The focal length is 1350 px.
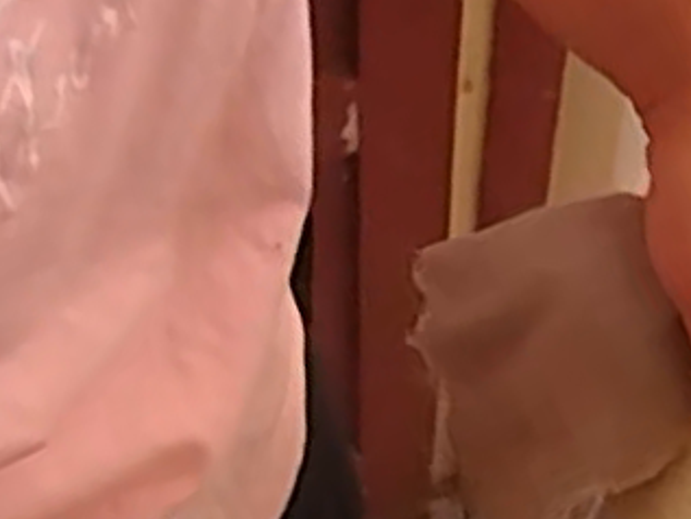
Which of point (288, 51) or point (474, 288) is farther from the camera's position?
point (474, 288)

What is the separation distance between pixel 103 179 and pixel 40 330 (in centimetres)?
4.6

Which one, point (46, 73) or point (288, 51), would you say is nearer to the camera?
point (46, 73)

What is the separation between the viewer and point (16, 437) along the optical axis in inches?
12.72

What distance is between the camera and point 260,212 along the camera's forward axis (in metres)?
0.378

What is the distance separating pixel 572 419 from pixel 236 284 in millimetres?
100

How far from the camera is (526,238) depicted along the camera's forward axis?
0.399 m

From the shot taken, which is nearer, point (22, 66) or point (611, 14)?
point (22, 66)

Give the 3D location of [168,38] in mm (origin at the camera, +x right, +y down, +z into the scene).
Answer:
(-39, -48, 294)

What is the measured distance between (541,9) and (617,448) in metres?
0.134

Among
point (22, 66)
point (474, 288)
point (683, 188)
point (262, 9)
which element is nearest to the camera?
point (22, 66)

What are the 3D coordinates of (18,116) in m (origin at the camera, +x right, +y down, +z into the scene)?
(-0.063, -0.028, 0.259)

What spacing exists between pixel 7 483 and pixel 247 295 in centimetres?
8.5

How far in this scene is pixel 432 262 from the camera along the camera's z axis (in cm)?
42.6

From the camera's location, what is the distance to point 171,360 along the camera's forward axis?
1.230ft

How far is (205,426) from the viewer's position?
37.5cm

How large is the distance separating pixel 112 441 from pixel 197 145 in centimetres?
8.7

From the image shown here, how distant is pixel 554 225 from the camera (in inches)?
15.50

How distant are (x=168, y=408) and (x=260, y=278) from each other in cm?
4.6

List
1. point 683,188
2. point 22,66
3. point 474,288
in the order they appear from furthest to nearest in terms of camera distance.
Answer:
1. point 474,288
2. point 683,188
3. point 22,66

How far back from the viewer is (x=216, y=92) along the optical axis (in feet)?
1.075

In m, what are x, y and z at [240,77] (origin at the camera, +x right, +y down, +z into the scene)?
(-0.026, -0.045, 0.332)

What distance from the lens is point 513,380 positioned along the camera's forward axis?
0.397m
